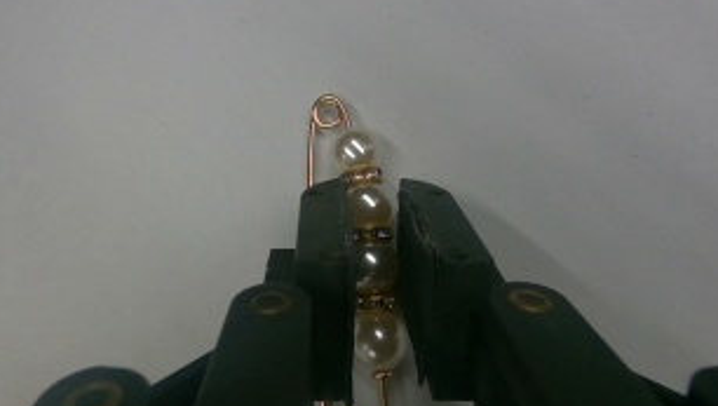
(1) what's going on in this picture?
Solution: a dark robot gripper is positioned around a gold safety-pin brooch with pearly beads, lying on a plain pale surface.
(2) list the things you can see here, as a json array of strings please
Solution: ["gold safety-pin brooch with pearly beads", "dark gripper", "pale surface"]
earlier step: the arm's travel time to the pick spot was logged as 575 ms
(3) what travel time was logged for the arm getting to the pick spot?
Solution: the logged travel time was 575 ms.
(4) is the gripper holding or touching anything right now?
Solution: its jaws are on either side of a beaded pin, but it's not clear that they've closed on it.
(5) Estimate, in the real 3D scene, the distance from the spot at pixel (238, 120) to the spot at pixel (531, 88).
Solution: 68 mm
